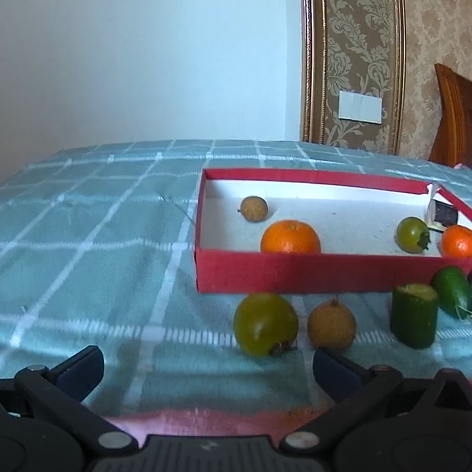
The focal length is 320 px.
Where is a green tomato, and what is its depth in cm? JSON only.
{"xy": [264, 325], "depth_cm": 15.3}
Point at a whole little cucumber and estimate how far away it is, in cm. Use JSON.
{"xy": [452, 291], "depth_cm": 17.9}
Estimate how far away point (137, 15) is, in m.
0.658
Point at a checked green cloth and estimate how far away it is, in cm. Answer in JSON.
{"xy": [46, 256], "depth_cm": 26.3}
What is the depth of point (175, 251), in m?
0.266
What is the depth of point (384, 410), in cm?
7.7
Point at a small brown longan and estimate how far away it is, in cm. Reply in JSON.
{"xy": [331, 324], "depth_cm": 16.0}
